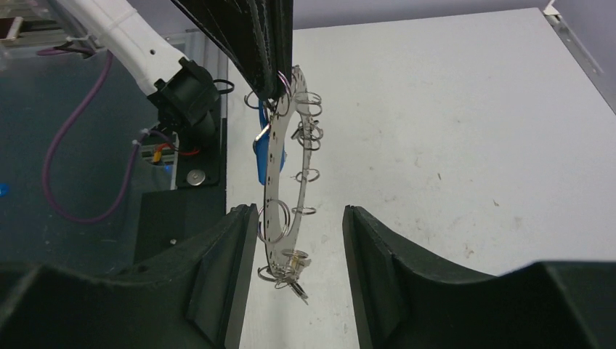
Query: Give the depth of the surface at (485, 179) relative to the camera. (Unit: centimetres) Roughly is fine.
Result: 51 centimetres
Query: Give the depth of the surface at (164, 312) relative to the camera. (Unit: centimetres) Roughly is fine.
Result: 6 centimetres
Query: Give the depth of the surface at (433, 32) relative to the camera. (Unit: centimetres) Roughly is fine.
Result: 68 centimetres
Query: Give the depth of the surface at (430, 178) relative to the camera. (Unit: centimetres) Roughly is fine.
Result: 51 centimetres
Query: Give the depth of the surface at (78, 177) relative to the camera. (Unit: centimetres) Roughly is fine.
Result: 52 centimetres
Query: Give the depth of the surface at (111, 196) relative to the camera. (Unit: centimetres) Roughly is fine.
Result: 50 centimetres
